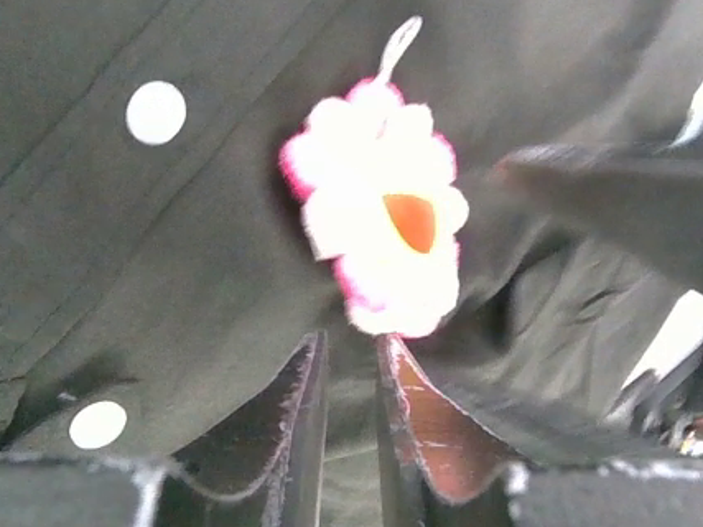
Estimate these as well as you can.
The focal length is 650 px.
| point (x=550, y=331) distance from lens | 0.275 meters |
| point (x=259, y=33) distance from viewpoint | 0.145 meters |
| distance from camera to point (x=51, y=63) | 0.118 meters |
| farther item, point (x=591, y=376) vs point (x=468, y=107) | point (x=591, y=376) |
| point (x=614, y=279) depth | 0.270 meters |
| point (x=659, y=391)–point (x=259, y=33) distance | 0.377 meters |
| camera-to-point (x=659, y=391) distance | 0.417 meters |
